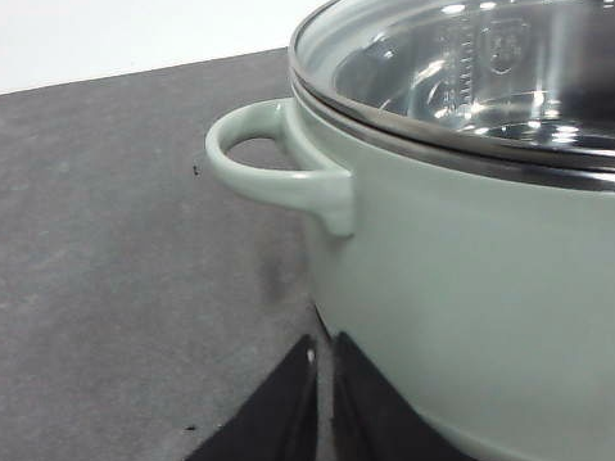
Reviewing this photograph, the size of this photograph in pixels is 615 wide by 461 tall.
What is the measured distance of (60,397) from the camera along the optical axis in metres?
0.294

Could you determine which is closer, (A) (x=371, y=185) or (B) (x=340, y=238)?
(A) (x=371, y=185)

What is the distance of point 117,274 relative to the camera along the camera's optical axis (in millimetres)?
372

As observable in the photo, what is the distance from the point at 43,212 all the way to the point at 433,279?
365mm

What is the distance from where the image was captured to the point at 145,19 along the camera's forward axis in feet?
2.236

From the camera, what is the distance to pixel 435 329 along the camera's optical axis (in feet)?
0.605

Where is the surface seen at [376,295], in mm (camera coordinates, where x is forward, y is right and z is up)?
(201, 24, -23)

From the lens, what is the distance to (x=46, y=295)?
0.363 meters

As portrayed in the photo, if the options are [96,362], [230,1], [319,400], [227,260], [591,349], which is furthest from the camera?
[230,1]

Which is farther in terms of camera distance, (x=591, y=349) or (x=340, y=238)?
(x=340, y=238)

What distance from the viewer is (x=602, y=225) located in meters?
0.138

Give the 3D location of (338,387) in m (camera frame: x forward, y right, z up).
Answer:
(0.105, 0.006, -0.028)

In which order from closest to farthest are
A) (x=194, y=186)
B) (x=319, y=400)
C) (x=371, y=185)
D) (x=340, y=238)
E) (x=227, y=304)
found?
(x=371, y=185)
(x=340, y=238)
(x=319, y=400)
(x=227, y=304)
(x=194, y=186)

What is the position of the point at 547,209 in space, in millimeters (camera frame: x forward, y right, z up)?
(142, 59, 5)

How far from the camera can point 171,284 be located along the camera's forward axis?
1.164 feet

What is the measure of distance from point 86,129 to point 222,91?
0.142 metres

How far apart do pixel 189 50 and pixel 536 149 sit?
2.095 feet

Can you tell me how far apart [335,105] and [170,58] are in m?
0.583

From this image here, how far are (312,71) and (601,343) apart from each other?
0.139 m

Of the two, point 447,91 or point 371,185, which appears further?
point 447,91

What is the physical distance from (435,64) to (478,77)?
30mm

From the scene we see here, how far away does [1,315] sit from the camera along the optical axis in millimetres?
353

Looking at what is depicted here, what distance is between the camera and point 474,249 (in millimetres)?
159
